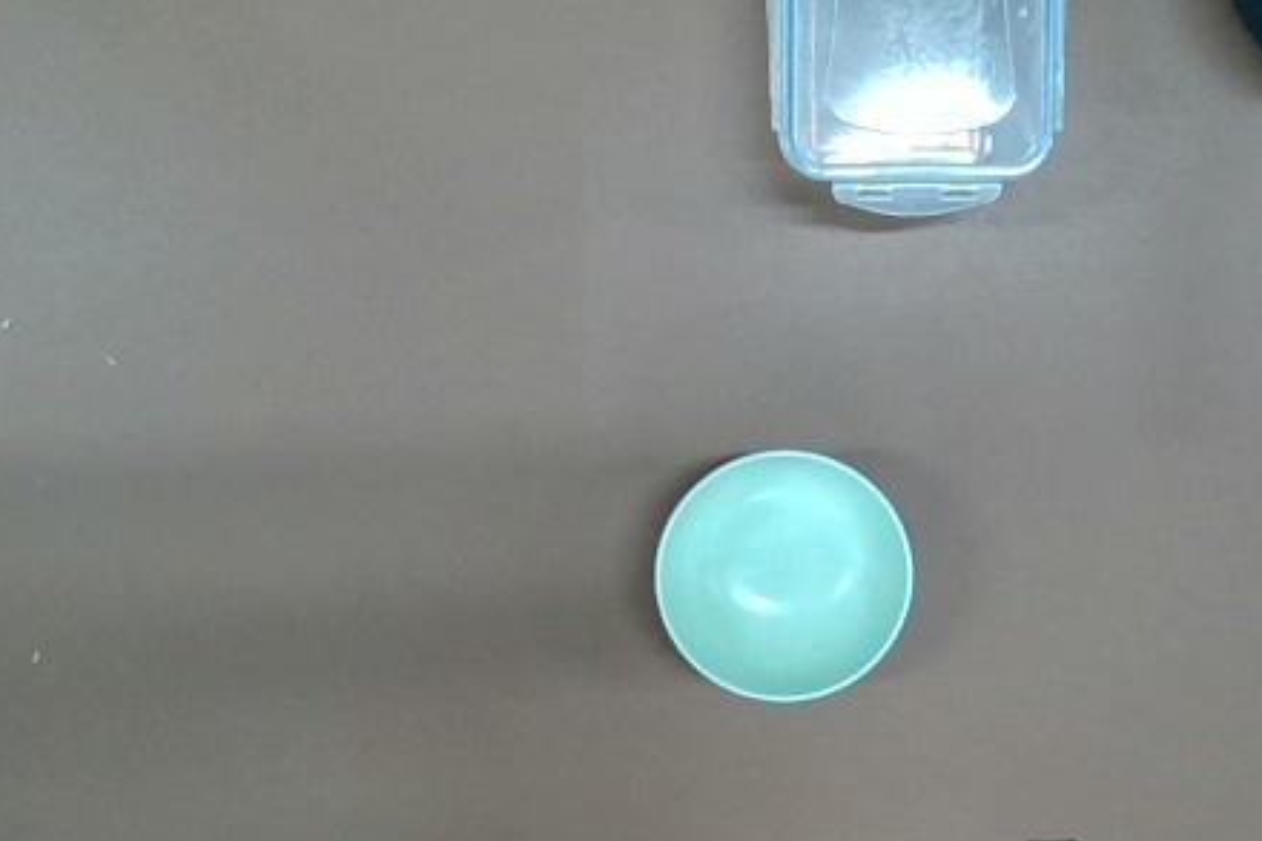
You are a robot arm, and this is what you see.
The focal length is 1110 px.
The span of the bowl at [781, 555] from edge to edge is 6 inches.
